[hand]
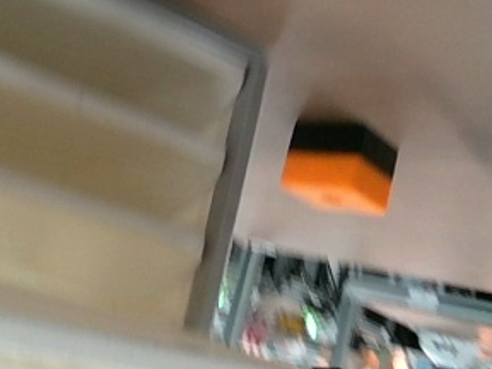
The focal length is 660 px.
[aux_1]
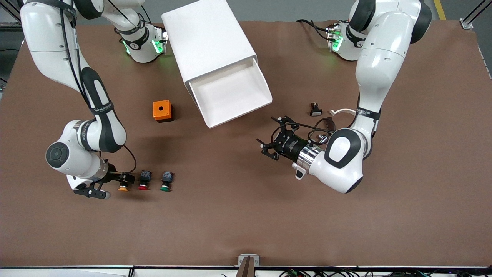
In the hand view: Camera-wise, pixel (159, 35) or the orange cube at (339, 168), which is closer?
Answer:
pixel (159, 35)
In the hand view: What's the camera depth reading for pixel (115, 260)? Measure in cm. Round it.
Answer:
roughly 45 centimeters
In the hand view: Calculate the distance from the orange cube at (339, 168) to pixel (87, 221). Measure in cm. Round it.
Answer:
roughly 26 centimeters
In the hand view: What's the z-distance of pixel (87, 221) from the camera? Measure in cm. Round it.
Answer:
roughly 43 centimeters
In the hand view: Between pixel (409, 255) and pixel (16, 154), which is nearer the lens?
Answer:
pixel (16, 154)
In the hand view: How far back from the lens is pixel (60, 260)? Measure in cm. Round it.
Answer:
roughly 43 centimeters
